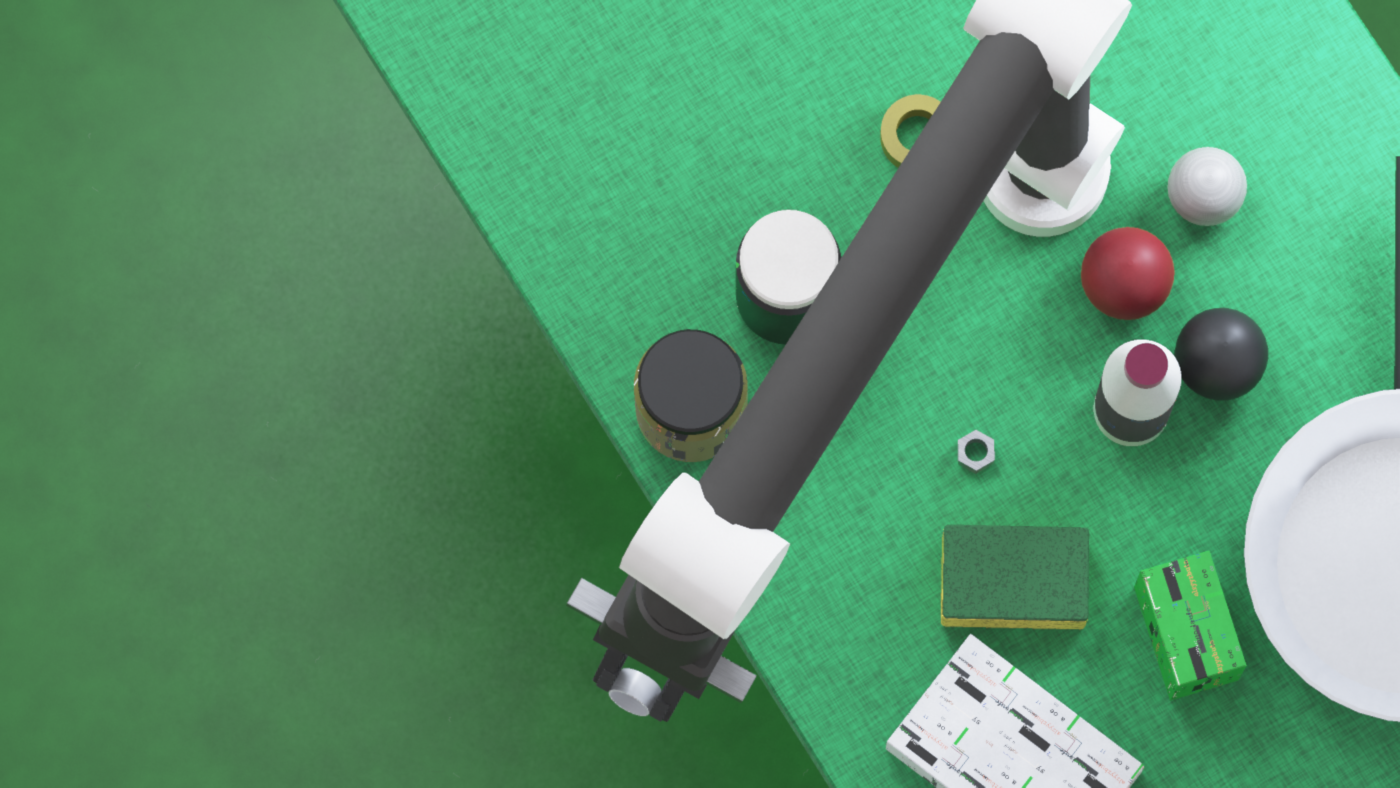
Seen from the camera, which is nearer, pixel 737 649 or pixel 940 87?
pixel 940 87

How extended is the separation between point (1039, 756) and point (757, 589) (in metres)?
0.521

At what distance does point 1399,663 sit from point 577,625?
1.075m

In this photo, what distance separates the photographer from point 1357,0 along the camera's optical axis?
195.48 inches

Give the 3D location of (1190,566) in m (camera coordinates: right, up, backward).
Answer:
(0.344, -0.121, -3.913)

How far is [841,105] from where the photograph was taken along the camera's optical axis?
4.054m

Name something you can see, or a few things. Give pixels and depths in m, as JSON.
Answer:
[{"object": "ball", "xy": [1207, 186], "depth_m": 3.982}]

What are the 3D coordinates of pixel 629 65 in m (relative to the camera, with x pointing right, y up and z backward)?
(-0.051, 0.239, -4.061)

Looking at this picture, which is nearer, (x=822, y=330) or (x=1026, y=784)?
(x=822, y=330)

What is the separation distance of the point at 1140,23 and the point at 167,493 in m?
1.186

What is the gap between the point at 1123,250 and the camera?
396.3 cm

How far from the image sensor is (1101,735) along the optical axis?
392.0cm

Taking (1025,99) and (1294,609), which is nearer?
(1025,99)

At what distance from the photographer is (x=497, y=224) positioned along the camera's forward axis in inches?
158.93

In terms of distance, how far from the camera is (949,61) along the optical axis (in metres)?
4.060

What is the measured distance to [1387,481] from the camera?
3989 mm

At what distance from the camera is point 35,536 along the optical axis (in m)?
4.871

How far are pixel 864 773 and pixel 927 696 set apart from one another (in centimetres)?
7.5
